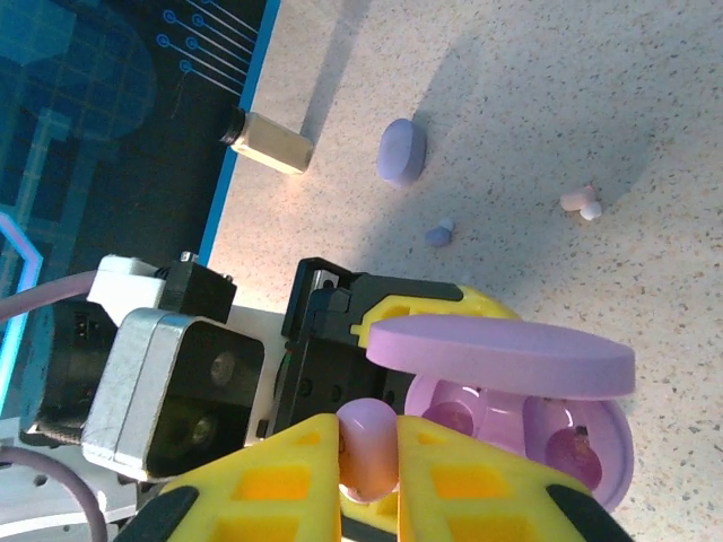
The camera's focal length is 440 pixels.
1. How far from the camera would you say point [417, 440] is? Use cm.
I'd say 7.8 cm.
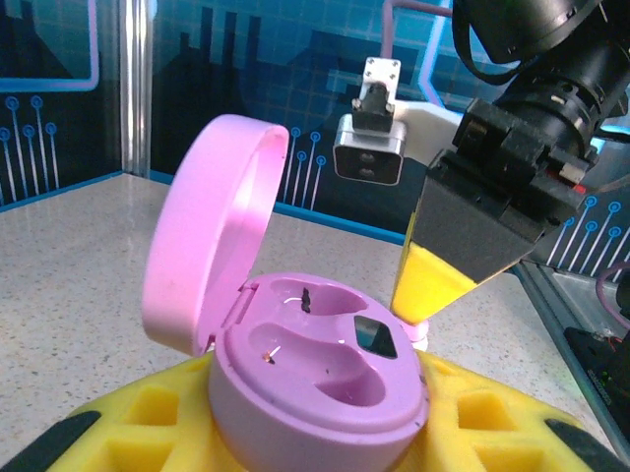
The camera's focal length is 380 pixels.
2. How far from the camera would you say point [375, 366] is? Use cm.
I'd say 6.6 cm.
